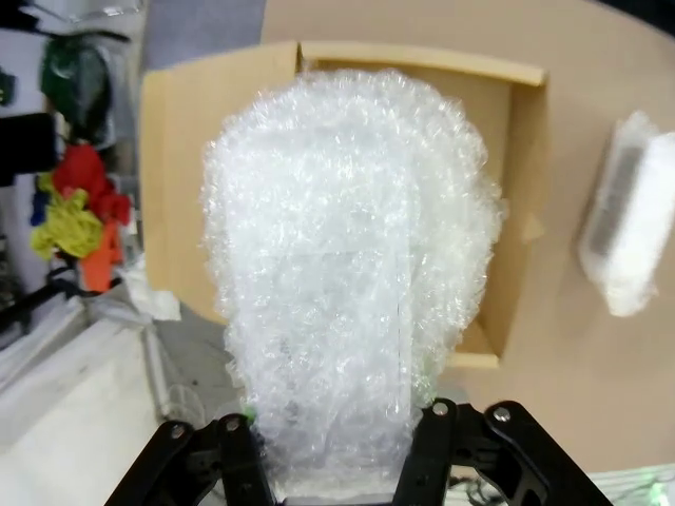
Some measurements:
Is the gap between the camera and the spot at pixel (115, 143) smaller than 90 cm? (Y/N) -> N.
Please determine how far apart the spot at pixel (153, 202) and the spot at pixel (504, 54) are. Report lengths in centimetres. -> roughly 37.9 cm
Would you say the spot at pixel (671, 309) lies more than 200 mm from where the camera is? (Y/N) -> Y.
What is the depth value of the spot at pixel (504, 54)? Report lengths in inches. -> The depth is 12.0 in.
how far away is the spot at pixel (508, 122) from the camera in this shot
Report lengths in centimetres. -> Looks like 31.7 cm.
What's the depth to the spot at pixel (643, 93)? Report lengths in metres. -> About 0.284 m.
